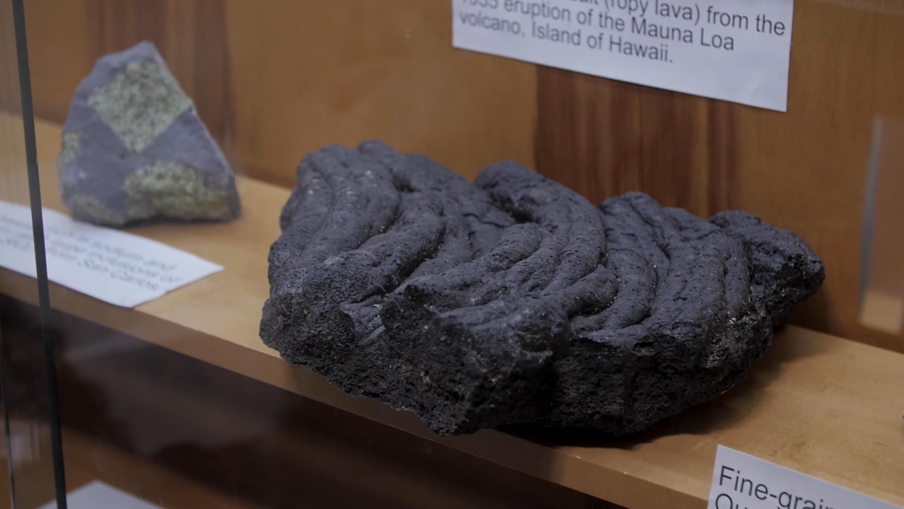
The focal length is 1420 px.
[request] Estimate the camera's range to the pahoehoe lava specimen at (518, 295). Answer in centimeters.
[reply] The z-distance from the camera to the pahoehoe lava specimen at (518, 295) is 47.8 centimeters.
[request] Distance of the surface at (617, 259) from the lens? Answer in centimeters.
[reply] Seen from the camera, the surface at (617, 259) lies at a depth of 52.3 centimeters.
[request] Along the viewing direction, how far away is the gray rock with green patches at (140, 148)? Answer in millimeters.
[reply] The depth of the gray rock with green patches at (140, 148) is 660 millimeters.
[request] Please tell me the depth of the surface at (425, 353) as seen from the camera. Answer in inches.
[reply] The z-distance from the camera to the surface at (425, 353) is 18.4 inches.
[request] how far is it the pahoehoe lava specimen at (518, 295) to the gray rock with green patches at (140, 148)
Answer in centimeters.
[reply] distance from the pahoehoe lava specimen at (518, 295) to the gray rock with green patches at (140, 148) is roughly 25.5 centimeters
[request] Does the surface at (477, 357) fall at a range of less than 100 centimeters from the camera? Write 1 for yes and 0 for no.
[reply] 1
